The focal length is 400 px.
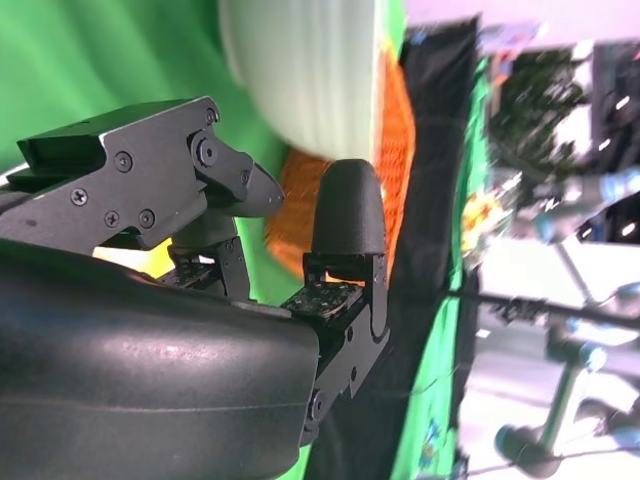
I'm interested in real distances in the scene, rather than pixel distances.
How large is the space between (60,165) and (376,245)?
0.323 feet

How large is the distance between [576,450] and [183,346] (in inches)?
73.35

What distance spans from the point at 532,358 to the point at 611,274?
0.586 m

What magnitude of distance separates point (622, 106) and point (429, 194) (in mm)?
5329

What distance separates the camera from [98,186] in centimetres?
8.6

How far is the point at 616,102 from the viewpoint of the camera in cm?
479.7

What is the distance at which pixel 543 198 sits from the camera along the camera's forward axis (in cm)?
113.7

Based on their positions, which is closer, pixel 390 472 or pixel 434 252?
pixel 390 472

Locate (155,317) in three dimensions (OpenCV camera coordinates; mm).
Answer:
(-29, 14, 70)

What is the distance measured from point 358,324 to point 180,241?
0.244 feet

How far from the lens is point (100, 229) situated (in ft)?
0.288

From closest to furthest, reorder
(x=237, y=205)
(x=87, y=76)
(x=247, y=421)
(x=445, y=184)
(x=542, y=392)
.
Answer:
(x=247, y=421)
(x=237, y=205)
(x=87, y=76)
(x=445, y=184)
(x=542, y=392)

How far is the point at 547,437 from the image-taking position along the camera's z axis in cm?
122.2

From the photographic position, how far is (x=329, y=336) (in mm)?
127

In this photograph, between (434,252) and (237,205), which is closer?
(237,205)

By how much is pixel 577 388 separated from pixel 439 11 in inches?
91.17

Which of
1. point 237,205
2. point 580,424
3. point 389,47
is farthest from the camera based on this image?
point 580,424

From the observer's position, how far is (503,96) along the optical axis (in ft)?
14.521

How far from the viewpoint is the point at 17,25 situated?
0.622 ft

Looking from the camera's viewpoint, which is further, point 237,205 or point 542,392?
point 542,392

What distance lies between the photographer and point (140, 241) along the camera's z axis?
99mm

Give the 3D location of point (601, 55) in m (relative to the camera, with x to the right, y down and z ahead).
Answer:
(3.416, -2.236, 4.743)

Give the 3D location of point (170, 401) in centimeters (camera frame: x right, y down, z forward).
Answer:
(-2.6, 2.8, 7.0)
